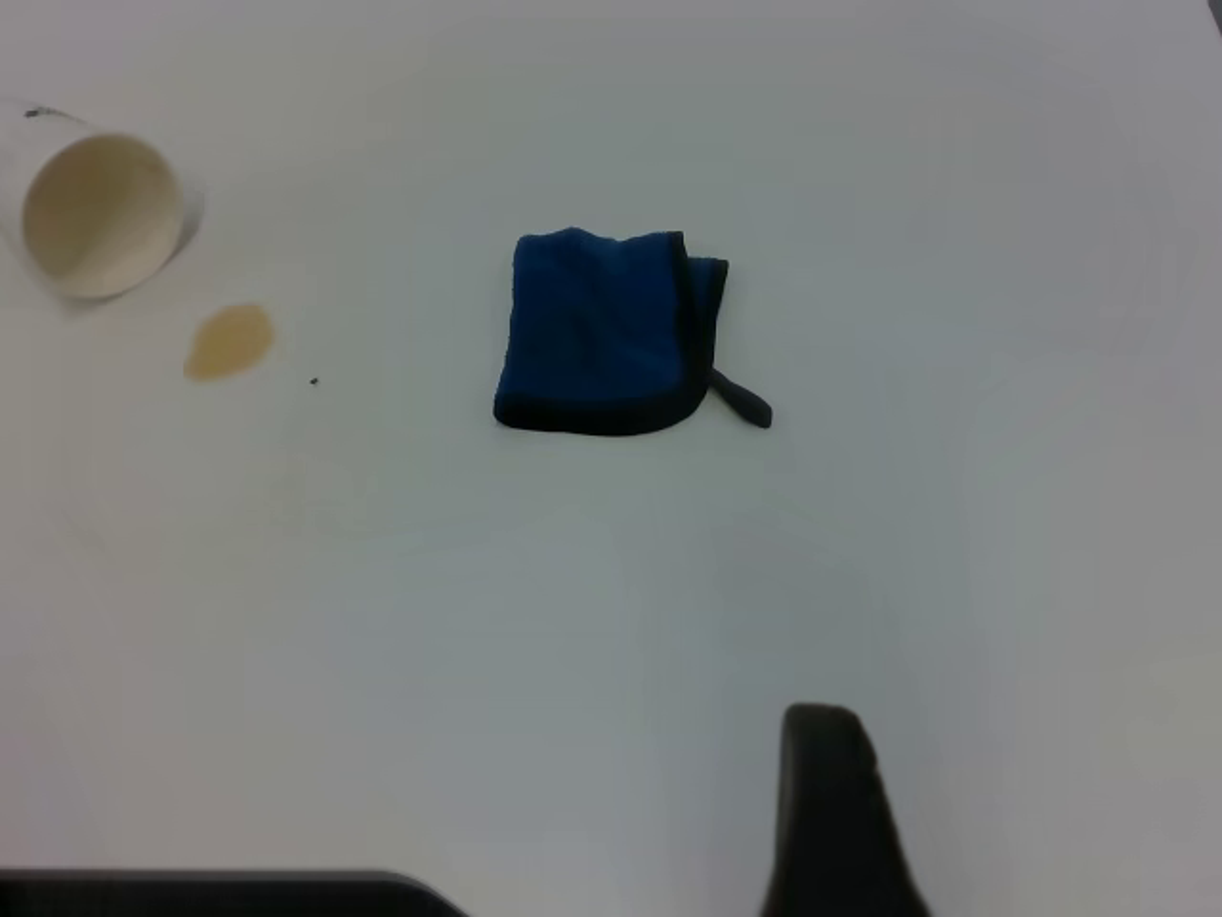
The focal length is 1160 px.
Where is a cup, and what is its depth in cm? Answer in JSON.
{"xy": [90, 199], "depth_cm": 62.3}
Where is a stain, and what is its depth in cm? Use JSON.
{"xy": [235, 339], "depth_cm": 61.6}
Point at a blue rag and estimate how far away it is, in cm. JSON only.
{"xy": [613, 323], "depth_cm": 59.1}
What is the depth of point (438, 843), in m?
0.467
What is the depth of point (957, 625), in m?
0.506
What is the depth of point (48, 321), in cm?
62.9
